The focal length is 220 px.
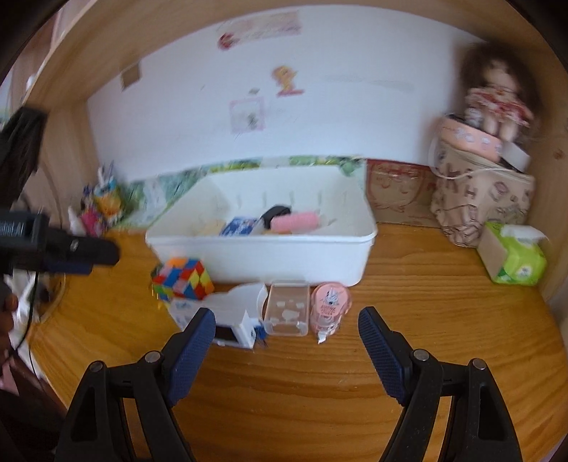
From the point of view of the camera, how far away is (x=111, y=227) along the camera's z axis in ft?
1.776

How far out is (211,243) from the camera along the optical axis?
0.833ft

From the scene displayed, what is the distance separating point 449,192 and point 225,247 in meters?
0.381

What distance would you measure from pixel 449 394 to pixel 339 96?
441 millimetres

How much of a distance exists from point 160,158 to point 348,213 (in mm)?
479

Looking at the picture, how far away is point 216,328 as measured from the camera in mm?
198

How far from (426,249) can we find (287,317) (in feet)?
0.848

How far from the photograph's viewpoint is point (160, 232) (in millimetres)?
311

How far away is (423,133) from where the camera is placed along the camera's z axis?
34.9 cm

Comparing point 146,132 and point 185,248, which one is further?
point 146,132

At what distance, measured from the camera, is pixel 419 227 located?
368 millimetres

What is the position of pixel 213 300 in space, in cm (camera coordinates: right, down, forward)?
(-8.8, 8.5, 25.7)

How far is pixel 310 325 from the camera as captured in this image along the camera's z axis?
9.25 inches

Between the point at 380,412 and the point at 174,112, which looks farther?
the point at 174,112

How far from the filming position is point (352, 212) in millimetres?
374

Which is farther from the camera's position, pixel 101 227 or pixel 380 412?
pixel 101 227

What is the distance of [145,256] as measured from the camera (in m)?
0.387

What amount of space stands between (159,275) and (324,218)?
11.99 inches

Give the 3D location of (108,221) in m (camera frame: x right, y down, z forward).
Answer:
(-0.545, -0.043, 0.533)

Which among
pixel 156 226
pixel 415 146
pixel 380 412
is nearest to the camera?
pixel 380 412

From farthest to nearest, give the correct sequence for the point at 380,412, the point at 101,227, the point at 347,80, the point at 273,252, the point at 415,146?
1. the point at 101,227
2. the point at 415,146
3. the point at 347,80
4. the point at 273,252
5. the point at 380,412

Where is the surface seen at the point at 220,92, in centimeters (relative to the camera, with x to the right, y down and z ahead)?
(-13.3, -29.2, 38.6)

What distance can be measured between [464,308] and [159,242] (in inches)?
16.60
